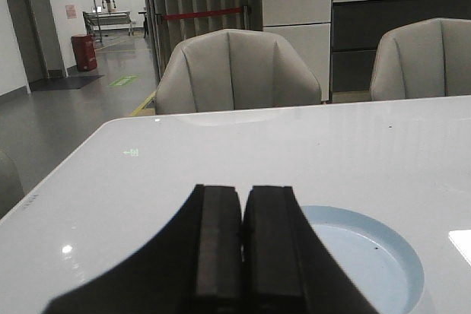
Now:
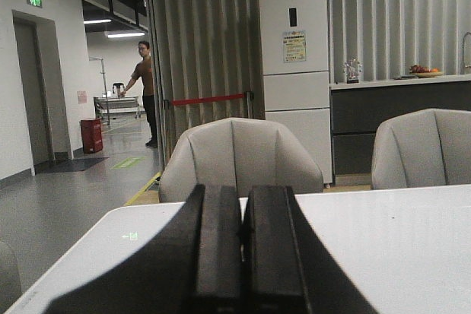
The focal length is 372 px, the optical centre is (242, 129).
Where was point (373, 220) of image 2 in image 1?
[370, 130]
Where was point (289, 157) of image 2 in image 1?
[287, 71]
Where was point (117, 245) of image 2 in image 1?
[115, 153]
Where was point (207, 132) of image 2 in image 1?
[202, 44]
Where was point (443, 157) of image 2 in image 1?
[445, 69]
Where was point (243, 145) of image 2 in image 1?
[239, 58]
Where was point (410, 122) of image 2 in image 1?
[415, 33]
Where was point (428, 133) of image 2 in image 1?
[432, 44]
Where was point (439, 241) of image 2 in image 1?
[434, 148]
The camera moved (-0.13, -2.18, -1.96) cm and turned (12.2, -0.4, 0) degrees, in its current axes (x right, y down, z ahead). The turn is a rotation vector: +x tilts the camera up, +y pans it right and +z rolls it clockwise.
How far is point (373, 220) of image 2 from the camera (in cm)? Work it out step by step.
Match in image 1: (370, 130)
Lens distortion: small
Without the rotation = (370, 130) rotated by (-12.2, 0.4, 0) degrees = (376, 211)
Disparity in y = 211 - 220 = -9 px, too small to triangulate
Depth ~ 74.3 cm
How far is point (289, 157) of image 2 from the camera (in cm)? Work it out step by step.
Match in image 1: (287, 71)
Lens distortion: small
Without the rotation = (287, 71) rotated by (-12.2, 0.4, 0) degrees = (289, 151)
Disparity in y = 151 - 157 = -6 px, too small to triangulate
Depth ~ 115.5 cm
